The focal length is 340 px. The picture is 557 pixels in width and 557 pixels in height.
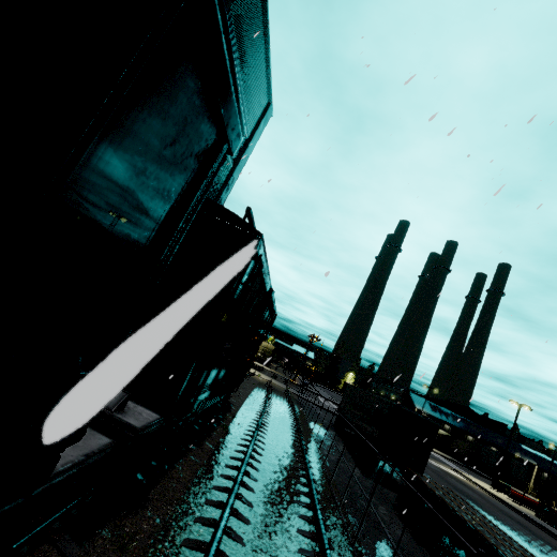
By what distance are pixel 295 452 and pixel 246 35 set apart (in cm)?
1641

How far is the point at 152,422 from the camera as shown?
16.3ft

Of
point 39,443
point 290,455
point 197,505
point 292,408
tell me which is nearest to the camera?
point 39,443

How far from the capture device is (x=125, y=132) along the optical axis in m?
1.91

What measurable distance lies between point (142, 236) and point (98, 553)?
439 centimetres

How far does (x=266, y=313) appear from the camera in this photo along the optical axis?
12662 mm

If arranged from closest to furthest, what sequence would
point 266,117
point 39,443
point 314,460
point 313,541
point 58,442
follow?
point 39,443, point 58,442, point 313,541, point 314,460, point 266,117

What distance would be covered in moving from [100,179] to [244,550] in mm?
6434

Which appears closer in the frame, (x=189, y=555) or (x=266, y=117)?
(x=189, y=555)

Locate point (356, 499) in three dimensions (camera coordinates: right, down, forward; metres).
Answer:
(2.77, 7.92, 12.06)

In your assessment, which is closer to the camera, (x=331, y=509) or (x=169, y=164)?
(x=169, y=164)

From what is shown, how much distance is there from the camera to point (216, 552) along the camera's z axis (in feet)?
17.1

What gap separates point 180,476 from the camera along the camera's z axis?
289 inches

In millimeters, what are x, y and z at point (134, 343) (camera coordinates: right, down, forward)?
(-128, 58, 304)

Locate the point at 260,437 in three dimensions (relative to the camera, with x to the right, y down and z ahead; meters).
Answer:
(-0.69, 6.22, 13.24)

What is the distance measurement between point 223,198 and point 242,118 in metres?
15.2

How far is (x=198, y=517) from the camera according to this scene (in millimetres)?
6035

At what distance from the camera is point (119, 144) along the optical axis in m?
1.90

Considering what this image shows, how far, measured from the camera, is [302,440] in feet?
49.5

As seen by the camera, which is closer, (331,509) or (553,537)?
(331,509)

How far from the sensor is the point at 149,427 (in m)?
4.93

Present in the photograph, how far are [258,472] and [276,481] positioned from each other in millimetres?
577

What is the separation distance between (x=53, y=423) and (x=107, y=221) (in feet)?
6.65
